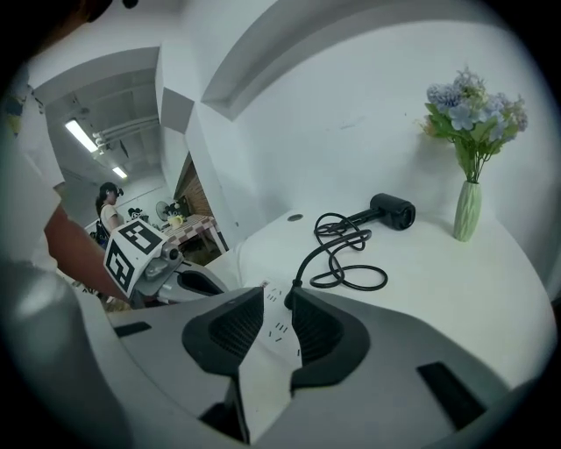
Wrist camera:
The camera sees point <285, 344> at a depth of 12 cm.
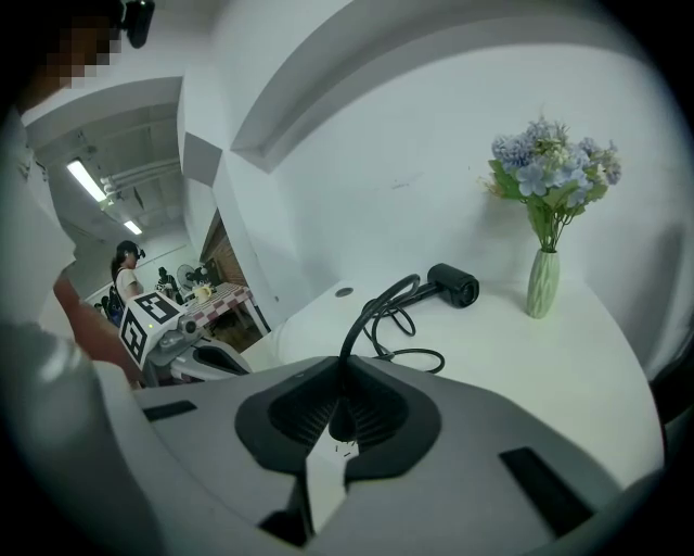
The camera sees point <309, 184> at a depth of 60 cm.
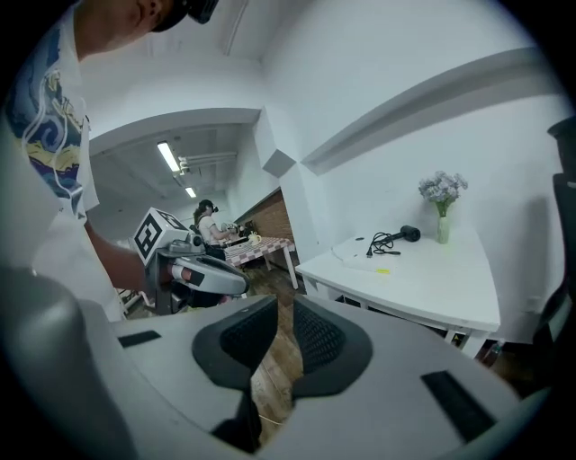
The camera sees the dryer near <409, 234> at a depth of 59 cm.
